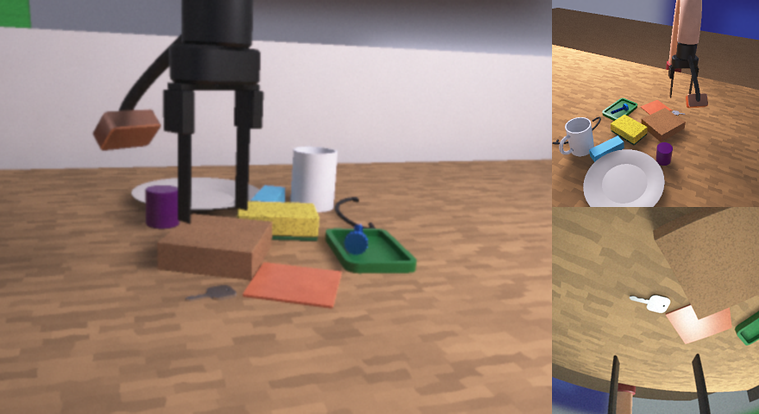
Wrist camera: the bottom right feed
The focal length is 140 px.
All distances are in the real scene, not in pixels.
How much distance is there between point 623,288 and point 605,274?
0.028m

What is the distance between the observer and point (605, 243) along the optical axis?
0.128 m

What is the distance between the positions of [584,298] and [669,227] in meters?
0.140

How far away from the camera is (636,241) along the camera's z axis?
0.130 meters

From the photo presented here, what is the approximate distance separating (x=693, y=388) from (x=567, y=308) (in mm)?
557

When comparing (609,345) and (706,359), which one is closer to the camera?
(609,345)

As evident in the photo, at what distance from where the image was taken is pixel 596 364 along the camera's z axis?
32.7 cm

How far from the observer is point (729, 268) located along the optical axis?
0.386 ft

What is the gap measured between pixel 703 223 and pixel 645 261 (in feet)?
0.244

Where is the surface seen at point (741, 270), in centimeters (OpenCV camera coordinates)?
(8.3, -3.7, 11.9)

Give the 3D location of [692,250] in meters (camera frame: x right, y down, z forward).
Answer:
(0.030, -0.048, 0.106)

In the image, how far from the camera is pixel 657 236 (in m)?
0.103

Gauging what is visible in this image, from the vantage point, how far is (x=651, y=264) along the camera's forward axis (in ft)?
0.490

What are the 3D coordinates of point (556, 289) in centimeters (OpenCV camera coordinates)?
(-13.3, -2.9, 16.2)

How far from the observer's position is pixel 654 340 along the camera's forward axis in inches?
9.91

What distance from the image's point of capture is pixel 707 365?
352 mm

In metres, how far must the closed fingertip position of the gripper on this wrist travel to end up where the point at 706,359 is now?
0.243

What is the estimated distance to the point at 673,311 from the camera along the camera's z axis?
198mm

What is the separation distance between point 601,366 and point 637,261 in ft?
0.967

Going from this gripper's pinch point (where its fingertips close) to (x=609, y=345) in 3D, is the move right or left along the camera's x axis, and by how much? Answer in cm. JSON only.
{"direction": "left", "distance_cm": 8.9}

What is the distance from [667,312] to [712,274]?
0.306 ft
